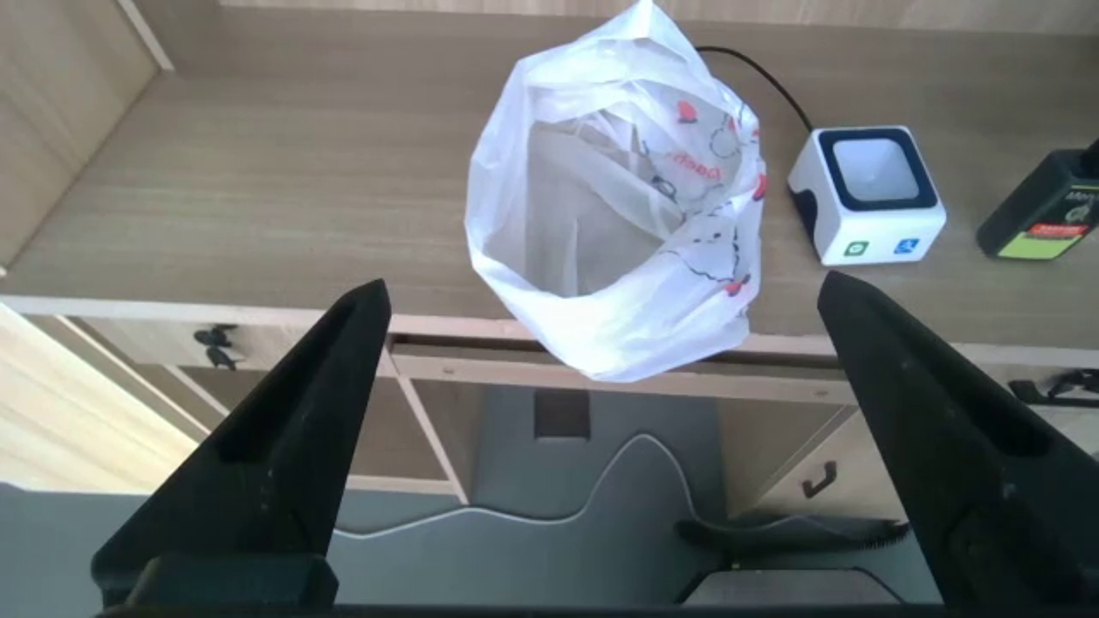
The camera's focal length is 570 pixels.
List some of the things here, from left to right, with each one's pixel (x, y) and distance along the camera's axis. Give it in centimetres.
1. white plastic bag: [615, 191], 53.8 cm
2. black green bottle: [1056, 205], 45.7 cm

